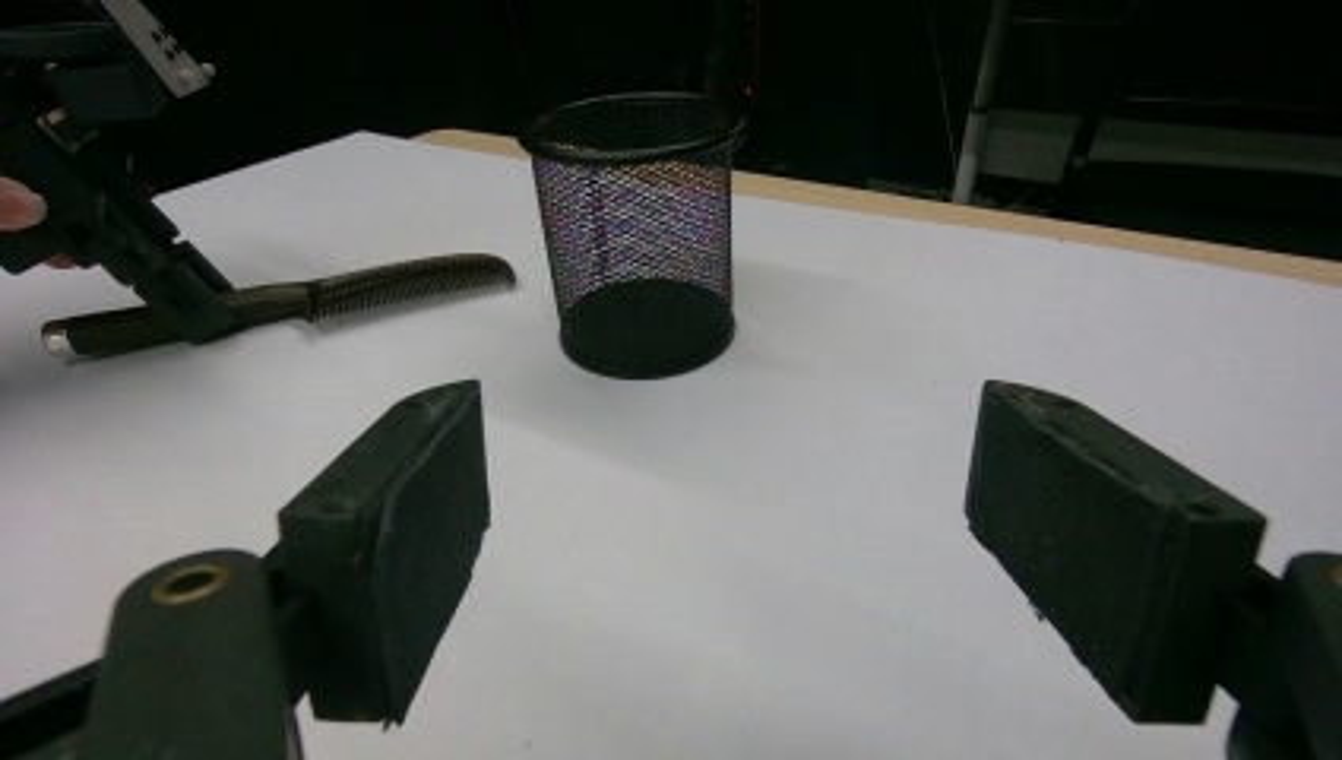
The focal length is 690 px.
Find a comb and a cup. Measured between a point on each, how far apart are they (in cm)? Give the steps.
Comb: pixel (397, 286), depth ≈ 36.0 cm
Cup: pixel (637, 229), depth ≈ 25.9 cm
Difference in the image plane ≈ 13.1 cm
Depth difference = 36.0 - 25.9 = 10.1 cm
Straight-line distance = √(difference in the image plane² + depth difference²) = √(13.1² + 10.1²) = 16.5 cm
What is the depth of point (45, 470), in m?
0.267
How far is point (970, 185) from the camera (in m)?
1.590
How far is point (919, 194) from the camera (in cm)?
197.7
